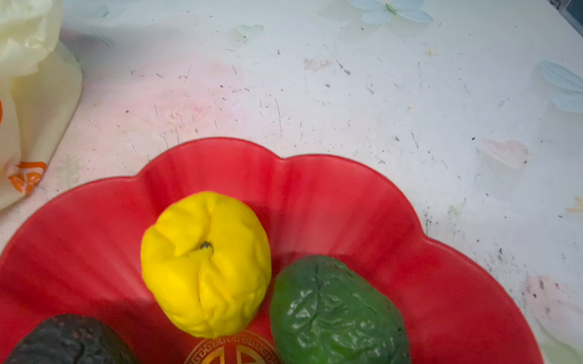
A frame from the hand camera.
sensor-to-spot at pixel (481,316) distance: 14cm
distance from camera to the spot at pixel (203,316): 12cm
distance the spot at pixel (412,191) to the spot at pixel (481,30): 28cm
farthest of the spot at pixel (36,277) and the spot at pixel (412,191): The spot at pixel (412,191)
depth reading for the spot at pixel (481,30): 43cm
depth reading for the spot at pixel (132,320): 16cm
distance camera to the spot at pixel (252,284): 13cm
